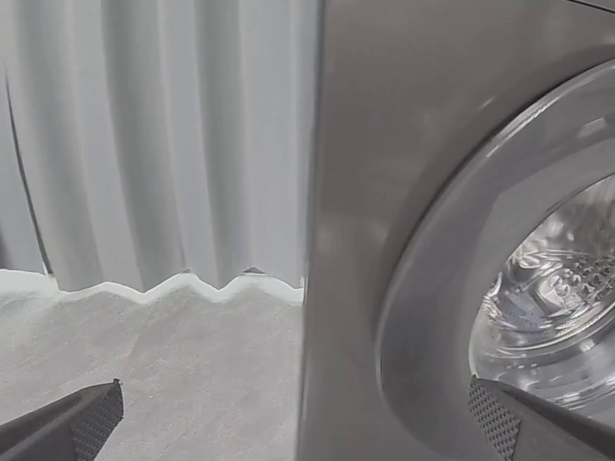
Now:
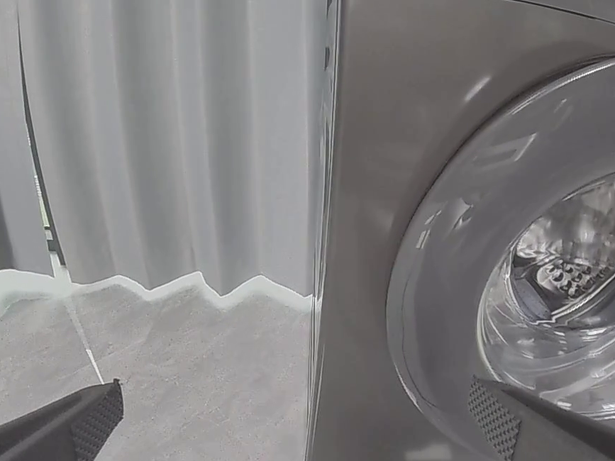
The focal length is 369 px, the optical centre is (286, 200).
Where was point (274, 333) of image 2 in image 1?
[264, 348]
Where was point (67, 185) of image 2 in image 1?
[52, 191]
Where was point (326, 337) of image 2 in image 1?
[312, 362]
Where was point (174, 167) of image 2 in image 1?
[162, 174]
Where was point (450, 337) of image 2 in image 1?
[448, 371]
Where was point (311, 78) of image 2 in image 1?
[303, 81]
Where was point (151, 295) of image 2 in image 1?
[143, 298]
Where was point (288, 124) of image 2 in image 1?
[279, 129]
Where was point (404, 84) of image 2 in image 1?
[398, 87]
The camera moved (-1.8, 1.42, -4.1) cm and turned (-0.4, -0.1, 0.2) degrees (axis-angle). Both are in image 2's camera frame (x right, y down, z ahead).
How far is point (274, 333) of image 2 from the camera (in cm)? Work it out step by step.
Match in image 1: (264, 348)
Lens distortion: too large to triangulate
Depth ≈ 88.9 cm
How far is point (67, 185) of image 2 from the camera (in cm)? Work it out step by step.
Match in image 1: (52, 191)
Lens distortion: too large to triangulate
Depth ≈ 90.1 cm
